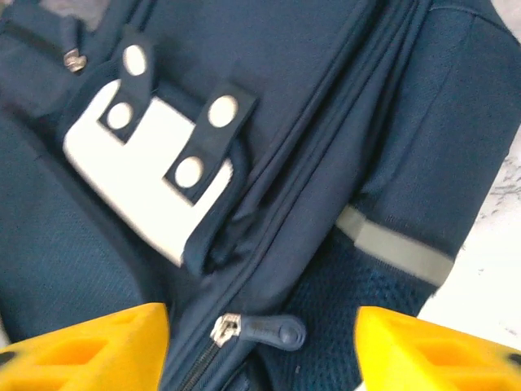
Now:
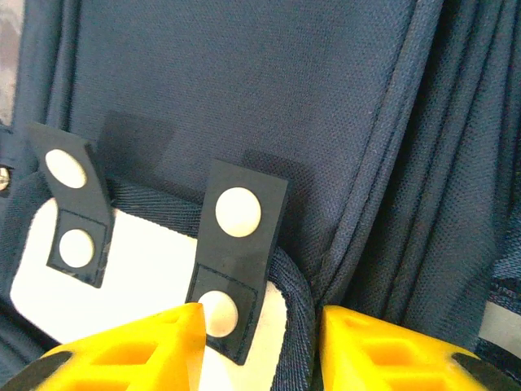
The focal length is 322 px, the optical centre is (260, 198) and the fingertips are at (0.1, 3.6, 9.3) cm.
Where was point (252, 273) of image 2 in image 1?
[218, 150]
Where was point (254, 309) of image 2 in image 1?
[213, 171]
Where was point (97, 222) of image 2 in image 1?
[139, 101]
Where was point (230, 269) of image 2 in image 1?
[206, 146]
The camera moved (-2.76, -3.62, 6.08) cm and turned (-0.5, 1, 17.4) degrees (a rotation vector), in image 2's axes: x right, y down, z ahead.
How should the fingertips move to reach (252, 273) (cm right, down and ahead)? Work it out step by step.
In image 1: (218, 150)
Lens distortion: small
Without the rotation = (218, 150) rotated by (0.5, -1, -17.4) degrees = (199, 163)
Disparity in y = 163 - 273 = -110 px
Pixels from centre = 163 - 198 = -35 px
Depth = (focal length × move down - pixels from centre × move ahead) / disparity = (322 × (-3.62) - (-35) × 6.08) / (-110) = (-1165.64 - (-212.8)) / (-110) = -952.84 / (-110) = 8.7 cm
Right of the camera = (x - centre x) × depth / focal length = (252 - 260) × 8.7 / 322 = -0.2 cm
Down from the camera = (y - centre y) × depth / focal length = (273 - 198) × 8.7 / 322 = 2.0 cm
Offset = (right, down, depth) - fingertips = (-0.2, 2.0, 8.7) - (0.1, 3.6, 9.3) = (-0.3, -1.6, -0.6) cm
Between the fingers? maybe
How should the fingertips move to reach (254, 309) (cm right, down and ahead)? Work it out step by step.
In image 1: (213, 171)
Lens distortion: small
Without the rotation = (213, 171) rotated by (0.5, -1, -17.4) degrees = (201, 184)
Disparity in y = 184 - 309 = -125 px
Pixels from centre = 184 - 198 = -14 px
Depth = (focal length × move down - pixels from centre × move ahead) / disparity = (322 × (-3.62) - (-14) × 6.08) / (-125) = (-1165.64 - (-85.12)) / (-125) = -1080.52 / (-125) = 8.6 cm
Right of the camera = (x - centre x) × depth / focal length = (254 - 260) × 8.6 / 322 = -0.2 cm
Down from the camera = (y - centre y) × depth / focal length = (309 - 198) × 8.6 / 322 = 3.0 cm
Offset = (right, down, depth) - fingertips = (-0.2, 3.0, 8.6) - (0.1, 3.6, 9.3) = (-0.3, -0.6, -0.7) cm
Between the fingers? yes
